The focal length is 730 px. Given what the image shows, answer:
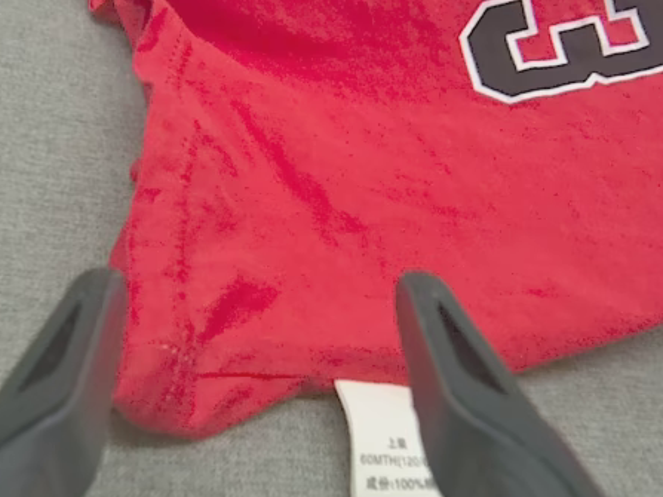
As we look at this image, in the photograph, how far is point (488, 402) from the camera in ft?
0.267

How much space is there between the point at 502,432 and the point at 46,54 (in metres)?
0.236

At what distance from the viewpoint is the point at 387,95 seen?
0.901 ft

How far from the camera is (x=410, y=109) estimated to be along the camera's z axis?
273 mm

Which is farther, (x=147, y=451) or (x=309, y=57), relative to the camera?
(x=309, y=57)

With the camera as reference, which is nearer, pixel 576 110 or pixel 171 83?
pixel 171 83

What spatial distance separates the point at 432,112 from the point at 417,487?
149 millimetres

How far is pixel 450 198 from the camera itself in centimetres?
25.3

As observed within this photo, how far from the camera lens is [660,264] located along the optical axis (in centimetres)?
24.0

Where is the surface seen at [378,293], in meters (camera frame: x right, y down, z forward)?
(0.013, 0.013, 0.212)

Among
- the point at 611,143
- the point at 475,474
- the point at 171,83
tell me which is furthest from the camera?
the point at 611,143

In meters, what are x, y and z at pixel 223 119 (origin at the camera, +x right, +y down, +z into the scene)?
(-0.037, -0.044, 0.243)

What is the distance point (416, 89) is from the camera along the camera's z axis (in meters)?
0.276

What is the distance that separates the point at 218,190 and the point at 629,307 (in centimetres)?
13.0

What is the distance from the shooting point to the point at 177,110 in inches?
8.92

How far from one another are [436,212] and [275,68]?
3.35 inches

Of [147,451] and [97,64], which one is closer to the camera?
[147,451]

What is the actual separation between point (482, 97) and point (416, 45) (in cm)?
3.2

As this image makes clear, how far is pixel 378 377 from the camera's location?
19.1 cm

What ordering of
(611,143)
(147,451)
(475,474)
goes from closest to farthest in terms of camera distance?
1. (475,474)
2. (147,451)
3. (611,143)

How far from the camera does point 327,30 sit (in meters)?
0.275

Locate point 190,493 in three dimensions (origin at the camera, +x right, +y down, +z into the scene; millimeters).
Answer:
(-30, 52, 153)
